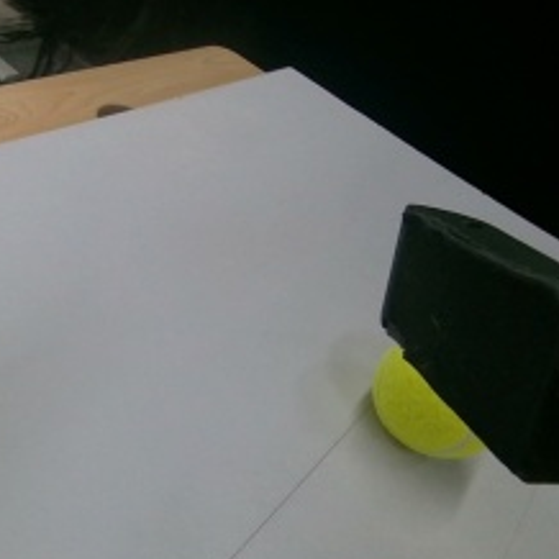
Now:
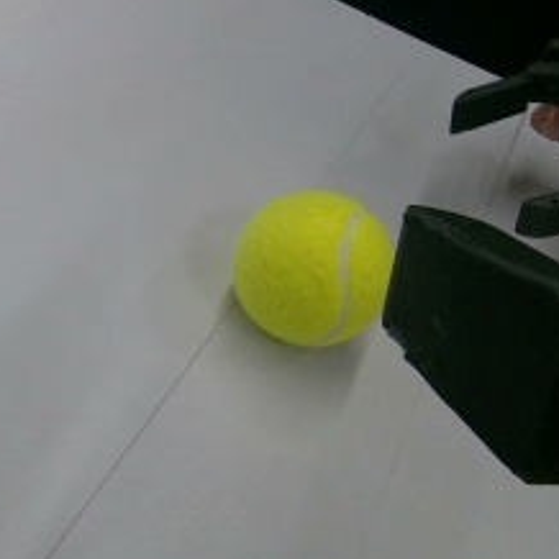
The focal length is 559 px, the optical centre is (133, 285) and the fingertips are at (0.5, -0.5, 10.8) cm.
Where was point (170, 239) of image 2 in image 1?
[318, 349]
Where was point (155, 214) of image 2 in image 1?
[306, 326]
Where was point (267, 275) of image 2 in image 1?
[410, 390]
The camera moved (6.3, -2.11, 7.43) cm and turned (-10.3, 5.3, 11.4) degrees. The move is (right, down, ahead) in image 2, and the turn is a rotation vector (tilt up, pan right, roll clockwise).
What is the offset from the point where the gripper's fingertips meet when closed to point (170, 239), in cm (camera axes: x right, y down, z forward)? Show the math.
Match in image 1: (318, 349)
Lens distortion: small
With the camera's turn undone = (318, 349) rotated by (10.3, -5.3, -11.4) degrees = (261, 217)
Disparity in x = 261 - 170 = 91 px
Pixels from centre = 261 - 133 = 128 px
Depth = (focal length · move right - pixels from centre · move ahead) / disparity = (559 · 6.3 - 128 · 7.43) / 91 = (3521.7 - 951.04) / 91 = 2570.66 / 91 = 28.2 cm
Right of the camera = (x - centre x) · depth / focal length = (170 - 133) · 28.2 / 559 = 1.9 cm
Down from the camera = (y - centre y) · depth / focal length = (239 - 285) · 28.2 / 559 = -2.3 cm
From the fingertips = (right, down, depth) - fingertips = (1.9, -2.3, 28.2) - (0.5, -0.5, 10.8) = (1.4, -1.8, 17.4) cm
Between the fingers? no
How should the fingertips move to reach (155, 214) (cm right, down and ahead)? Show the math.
Match in image 1: (306, 326)
Lens distortion: small
With the camera's turn undone = (306, 326) rotated by (10.3, -5.3, -11.4) degrees = (247, 197)
Disparity in x = 247 - 155 = 92 px
Pixels from centre = 247 - 133 = 114 px
Depth = (focal length · move right - pixels from centre · move ahead) / disparity = (559 · 6.3 - 114 · 7.43) / 92 = (3521.7 - 847.02) / 92 = 2674.68 / 92 = 29.1 cm
Right of the camera = (x - centre x) · depth / focal length = (155 - 133) · 29.1 / 559 = 1.1 cm
Down from the camera = (y - centre y) · depth / focal length = (214 - 285) · 29.1 / 559 = -3.7 cm
From the fingertips = (right, down, depth) - fingertips = (1.1, -3.7, 29.1) - (0.5, -0.5, 10.8) = (0.6, -3.2, 18.3) cm
Between the fingers? no
